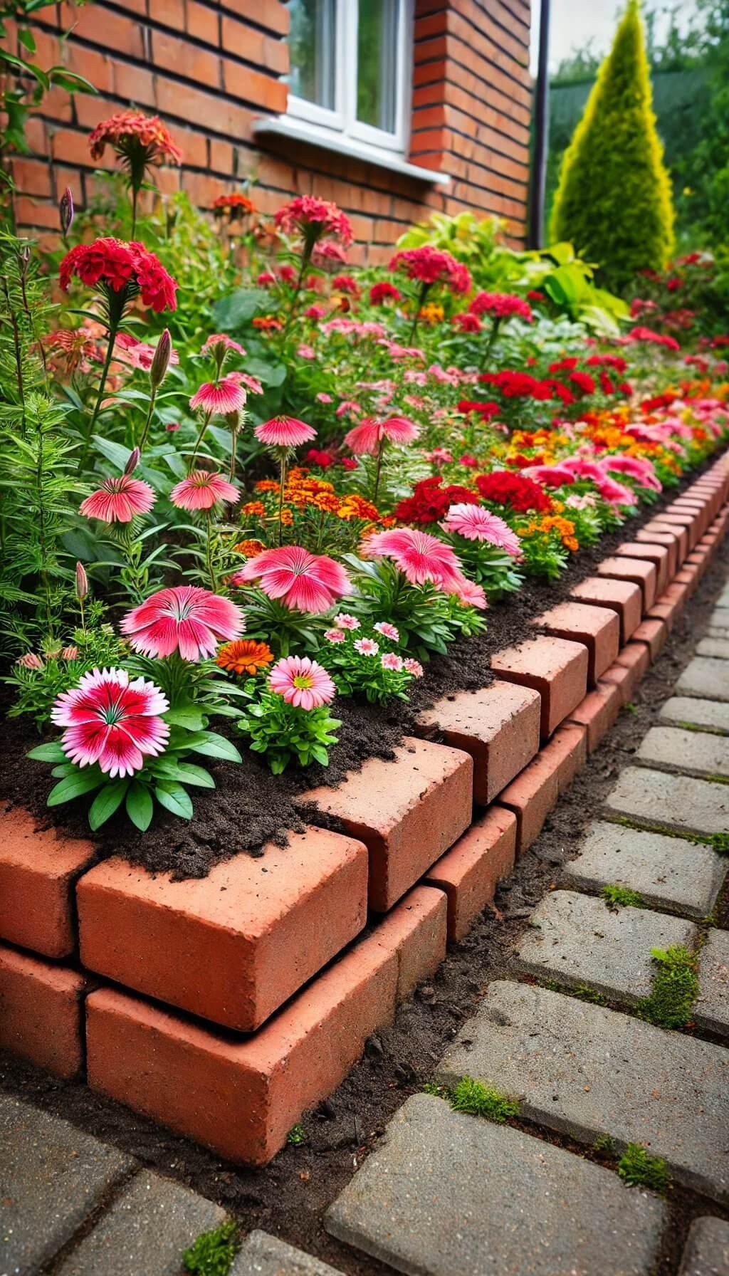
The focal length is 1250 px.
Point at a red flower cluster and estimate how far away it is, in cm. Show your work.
Location: (120, 270)
Edges: (65, 255), (176, 288)
Span in pixels = sqrt((176 - 65)^2 + (288 - 255)^2) = 116 px
Real span: about 9.0 cm
Distance = focal length * real span / span in pixels = 1250 * 9.0 / 116 = 97.0 cm
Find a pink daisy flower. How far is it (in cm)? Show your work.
Location: (183, 623)
Edges: (120, 628), (244, 618)
Span in pixels = sqrt((244 - 120)^2 + (628 - 618)^2) = 124 px
Real span: about 8.2 cm
Distance = focal length * real span / span in pixels = 1250 * 8.2 / 124 = 82.7 cm
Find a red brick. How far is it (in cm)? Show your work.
Location: (238, 1068)
Edges: (92, 1089), (391, 1020)
Span in pixels = sqrt((391 - 92)^2 + (1089 - 1020)^2) = 307 px
Real span: about 18.9 cm
Distance = focal length * real span / span in pixels = 1250 * 18.9 / 307 = 77.0 cm
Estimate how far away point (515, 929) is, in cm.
97.8
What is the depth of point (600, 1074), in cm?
81.6
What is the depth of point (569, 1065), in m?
0.82
